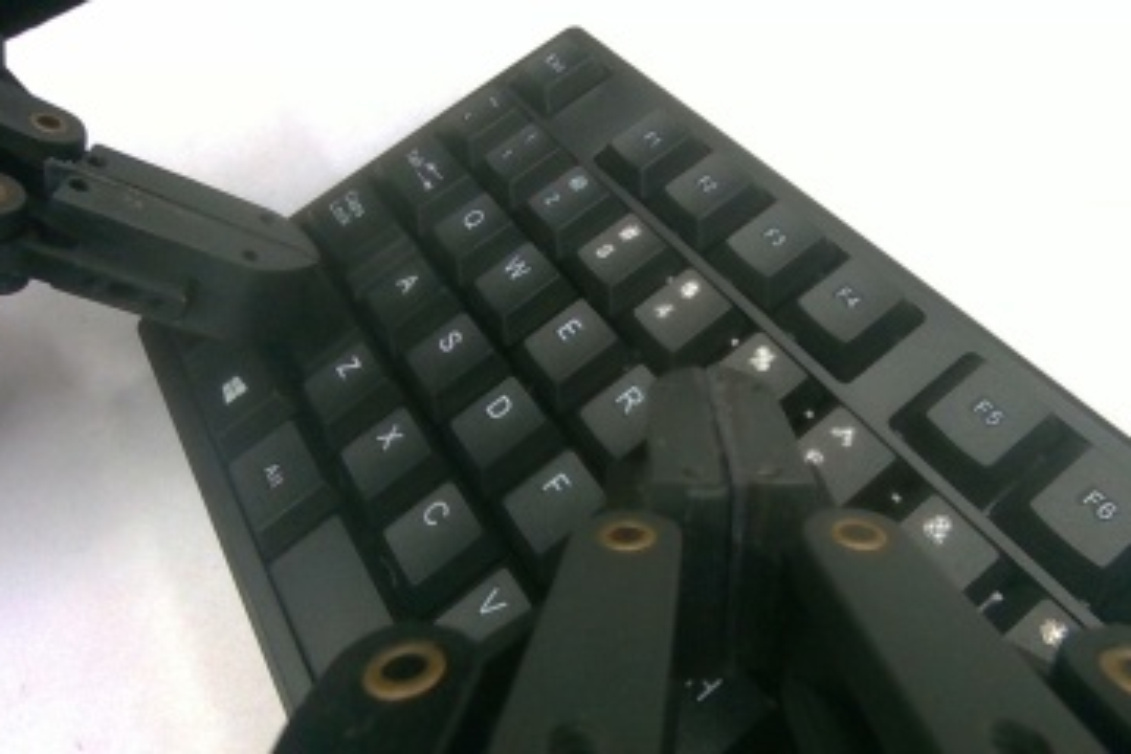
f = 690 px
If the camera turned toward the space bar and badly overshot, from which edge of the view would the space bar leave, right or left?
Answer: Right
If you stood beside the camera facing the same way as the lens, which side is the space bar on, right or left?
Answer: Left
